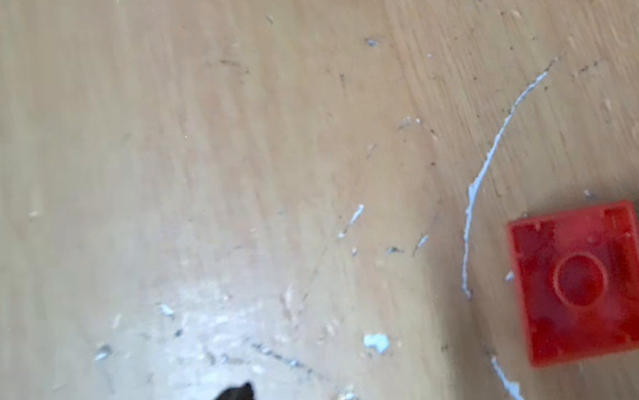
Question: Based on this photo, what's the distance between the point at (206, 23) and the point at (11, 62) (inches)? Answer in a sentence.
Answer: A string stretched from the point at (206, 23) to the point at (11, 62) would measure 2.6 inches.

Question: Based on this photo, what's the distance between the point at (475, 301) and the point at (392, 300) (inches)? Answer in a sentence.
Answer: A string stretched from the point at (475, 301) to the point at (392, 300) would measure 0.9 inches.

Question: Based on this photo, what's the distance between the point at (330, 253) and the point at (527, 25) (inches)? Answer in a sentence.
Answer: A string stretched from the point at (330, 253) to the point at (527, 25) would measure 3.4 inches.

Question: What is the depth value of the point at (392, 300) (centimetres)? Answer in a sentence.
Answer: Looking through the camera, the point at (392, 300) is about 16.2 centimetres away.

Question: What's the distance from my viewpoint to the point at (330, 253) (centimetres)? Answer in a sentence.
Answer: The z-distance from the camera to the point at (330, 253) is 16.8 centimetres.

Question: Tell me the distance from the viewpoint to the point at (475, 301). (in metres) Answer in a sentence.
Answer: The point at (475, 301) has a depth from the camera of 0.155 metres.

